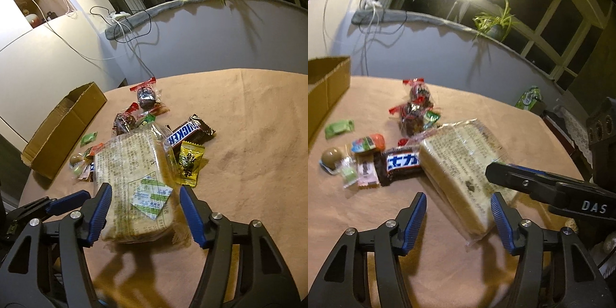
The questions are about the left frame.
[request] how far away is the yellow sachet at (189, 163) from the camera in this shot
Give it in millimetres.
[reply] 149 mm
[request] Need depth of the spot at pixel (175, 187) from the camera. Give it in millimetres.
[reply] 121 mm
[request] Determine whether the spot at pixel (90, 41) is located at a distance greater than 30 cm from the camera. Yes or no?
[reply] yes
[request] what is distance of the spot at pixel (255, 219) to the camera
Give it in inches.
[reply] 3.9 in
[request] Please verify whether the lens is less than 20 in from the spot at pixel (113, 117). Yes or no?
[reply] yes
